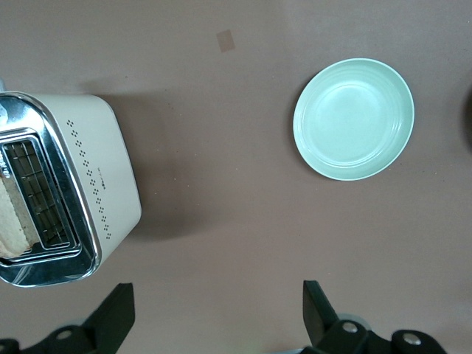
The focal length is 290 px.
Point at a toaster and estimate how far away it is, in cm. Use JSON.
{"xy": [69, 197], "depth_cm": 34.7}
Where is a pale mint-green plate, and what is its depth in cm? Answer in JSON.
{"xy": [355, 116], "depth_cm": 48.5}
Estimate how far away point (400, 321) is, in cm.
60.2
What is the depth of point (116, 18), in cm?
45.5
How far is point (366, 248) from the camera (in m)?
0.557
